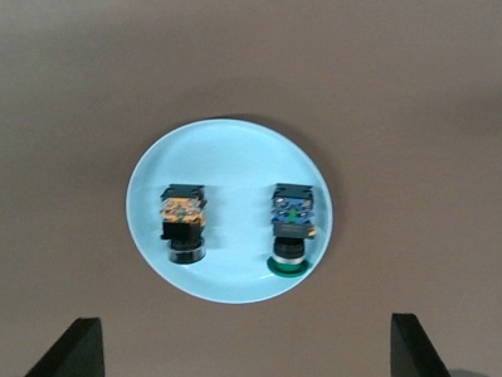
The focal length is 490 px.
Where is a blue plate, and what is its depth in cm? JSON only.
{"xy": [239, 159], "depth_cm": 43.4}
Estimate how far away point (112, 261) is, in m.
0.48
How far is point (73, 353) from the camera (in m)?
0.13
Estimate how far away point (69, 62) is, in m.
0.42
